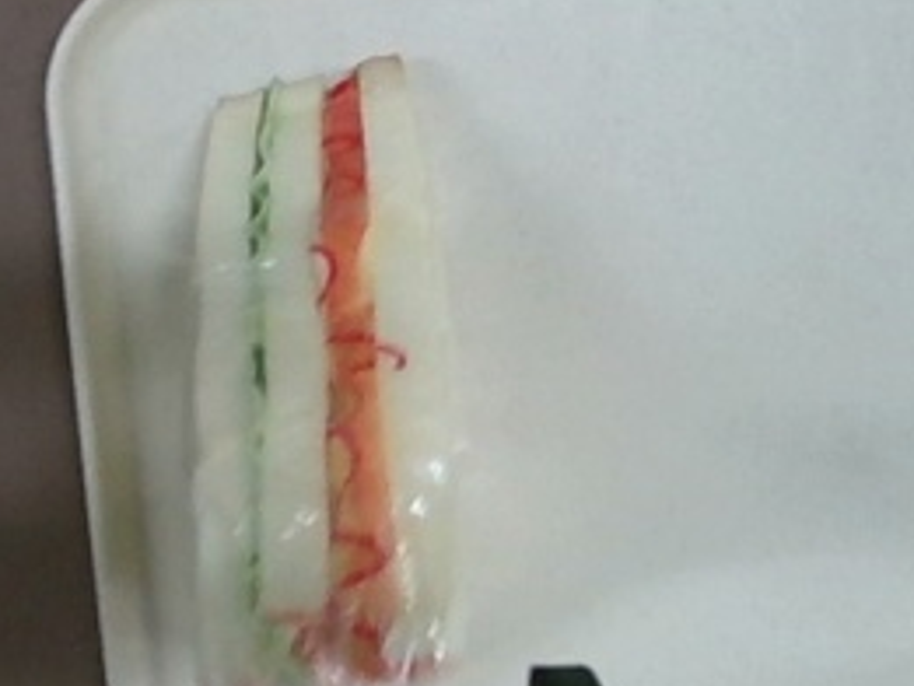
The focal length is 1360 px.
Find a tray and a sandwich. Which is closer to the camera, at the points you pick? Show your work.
Tray: pixel (880, 278), depth: about 33.6 cm
Sandwich: pixel (330, 383), depth: about 25.9 cm
Compare the depths: 25.9 < 33.6
Closer to the camera: sandwich
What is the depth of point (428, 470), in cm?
24.7
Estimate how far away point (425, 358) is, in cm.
26.7
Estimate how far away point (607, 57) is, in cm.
33.2
